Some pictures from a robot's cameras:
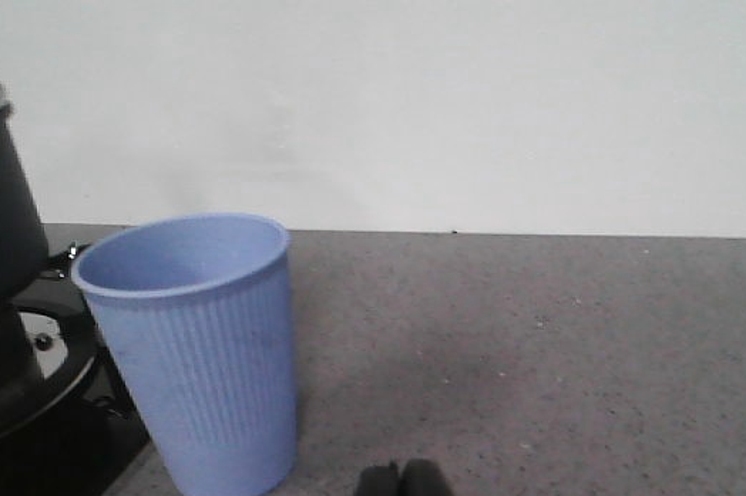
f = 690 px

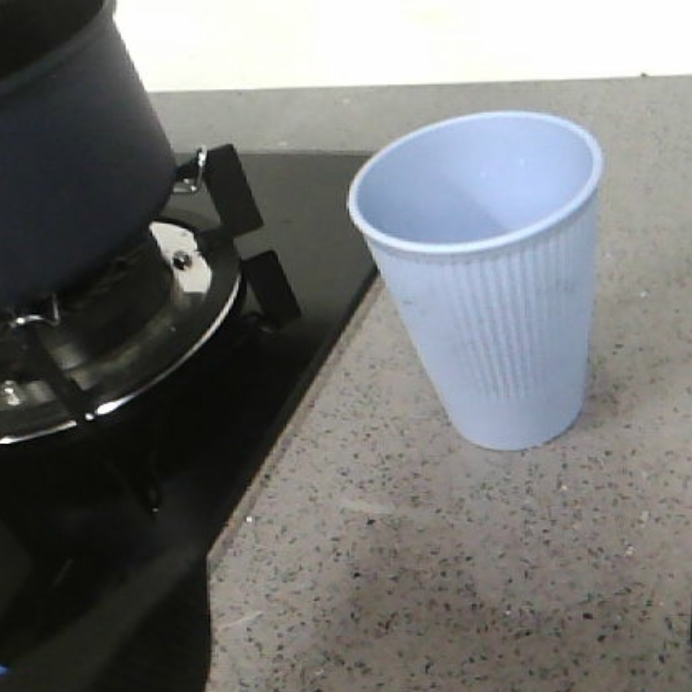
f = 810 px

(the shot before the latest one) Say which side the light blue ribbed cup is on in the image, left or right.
left

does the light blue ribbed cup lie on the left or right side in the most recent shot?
right

